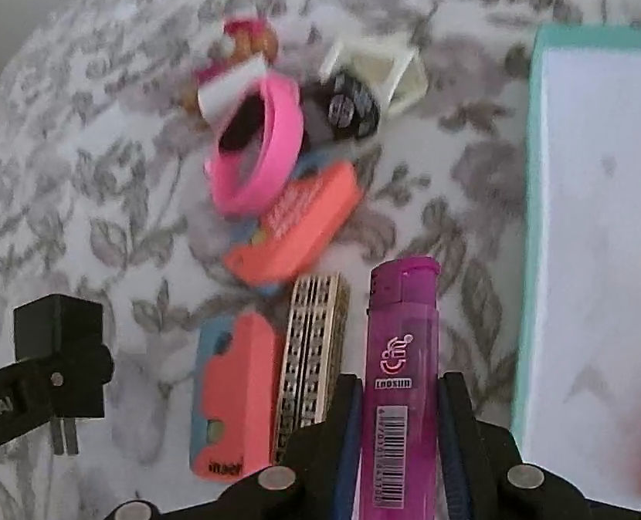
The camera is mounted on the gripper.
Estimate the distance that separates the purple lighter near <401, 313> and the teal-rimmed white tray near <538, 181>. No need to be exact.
9 centimetres.
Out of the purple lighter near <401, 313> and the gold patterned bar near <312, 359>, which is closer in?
The purple lighter.
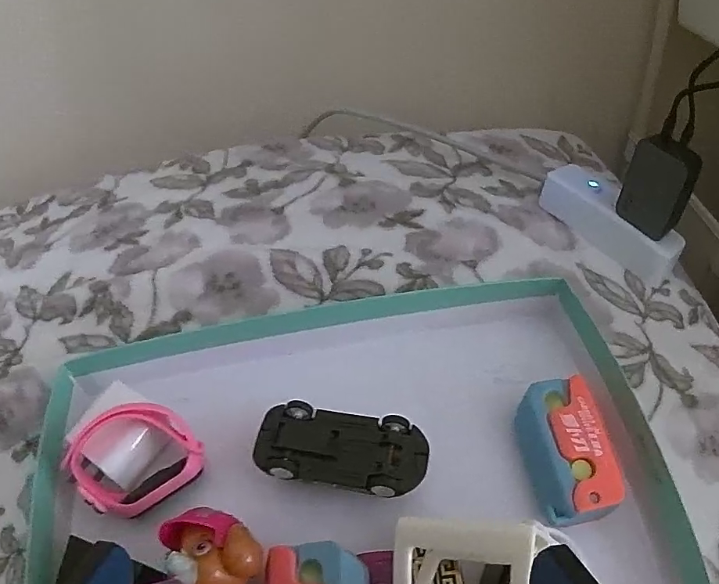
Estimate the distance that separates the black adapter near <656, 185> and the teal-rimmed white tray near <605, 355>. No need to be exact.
14 centimetres.
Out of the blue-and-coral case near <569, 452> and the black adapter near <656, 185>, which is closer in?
The blue-and-coral case.
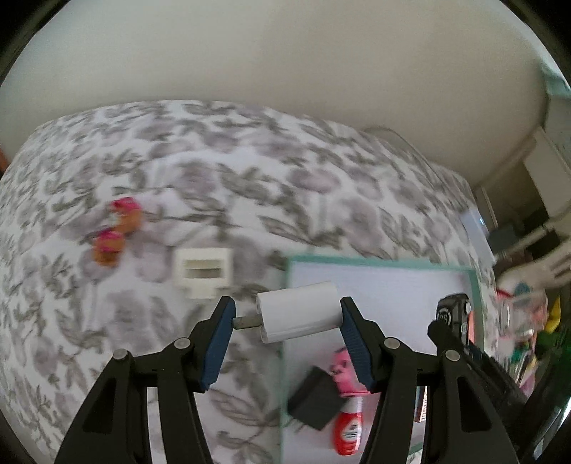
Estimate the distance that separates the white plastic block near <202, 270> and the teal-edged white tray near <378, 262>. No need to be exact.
17 centimetres.
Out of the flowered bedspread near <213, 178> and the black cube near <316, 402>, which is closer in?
The black cube.
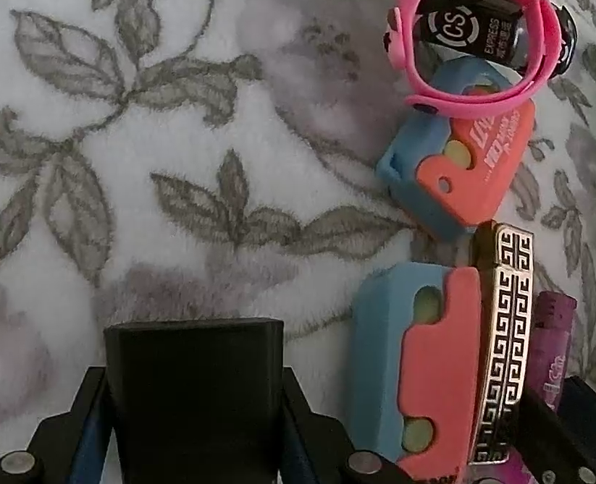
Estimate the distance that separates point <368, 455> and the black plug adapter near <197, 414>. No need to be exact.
4 centimetres.
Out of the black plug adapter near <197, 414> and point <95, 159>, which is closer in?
The black plug adapter near <197, 414>.
